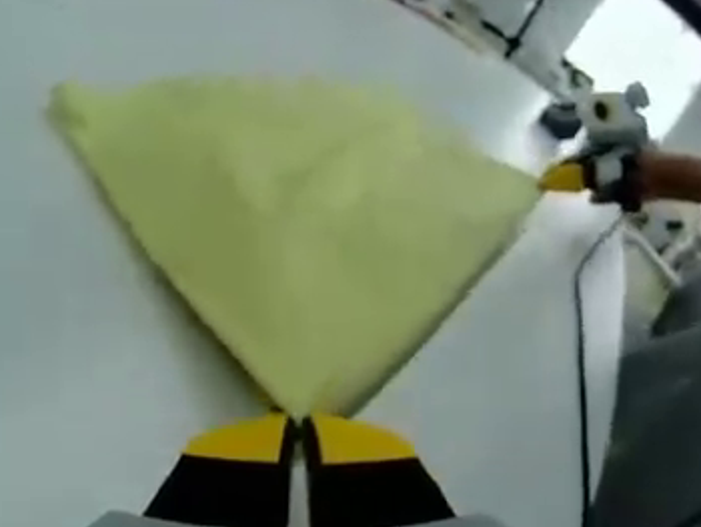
how much farther is the spot at pixel (455,341) compared to the spot at pixel (303,331)
Options: 3 cm | 9 cm | 15 cm | 5 cm
5 cm
Need depth of the spot at pixel (539,441) from the camera.
Options: 21 cm | 14 cm
21 cm
Based on this photo, what's the distance between the spot at pixel (455,341) and the spot at pixel (193,289)?
Options: 14 cm | 22 cm
14 cm
